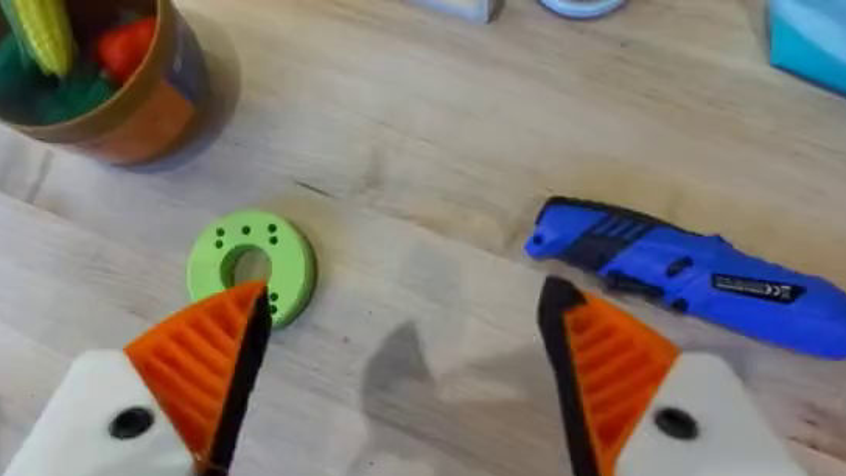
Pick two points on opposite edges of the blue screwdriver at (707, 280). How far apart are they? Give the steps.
True span ≈ 5.1 cm
Edge pixels: (695, 316), (722, 238)
Span in the image = √((722 - 695)² + (316 - 238)²) = 83 px
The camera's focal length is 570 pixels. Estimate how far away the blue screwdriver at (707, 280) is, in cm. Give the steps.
Distance = focal length · true span / span in the image = 570 · 5.1 / 83 = 35.0 cm
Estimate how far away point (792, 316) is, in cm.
32.1
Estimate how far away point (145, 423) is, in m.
0.145
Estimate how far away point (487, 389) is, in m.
0.381
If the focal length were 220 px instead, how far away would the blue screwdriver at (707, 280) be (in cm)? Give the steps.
Distance = focal length · true span / span in the image = 220 · 5.1 / 83 = 13.5 cm
